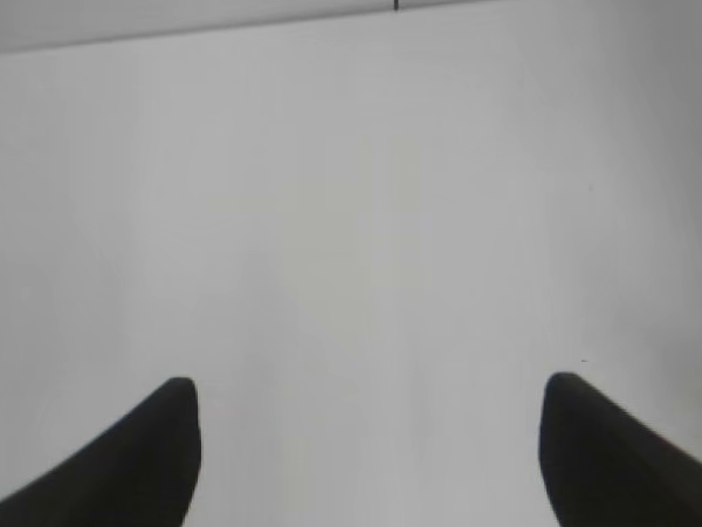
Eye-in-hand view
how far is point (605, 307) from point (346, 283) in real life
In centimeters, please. 18.0 cm.
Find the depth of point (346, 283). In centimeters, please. 42.2 cm.
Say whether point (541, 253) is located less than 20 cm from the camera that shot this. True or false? False.
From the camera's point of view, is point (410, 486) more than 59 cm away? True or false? False.
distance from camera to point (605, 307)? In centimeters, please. 39.7 cm.
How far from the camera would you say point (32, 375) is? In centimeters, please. 42.3 cm.
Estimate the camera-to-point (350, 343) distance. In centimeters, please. 40.7 cm.
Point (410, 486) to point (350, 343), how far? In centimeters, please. 10.0 cm.
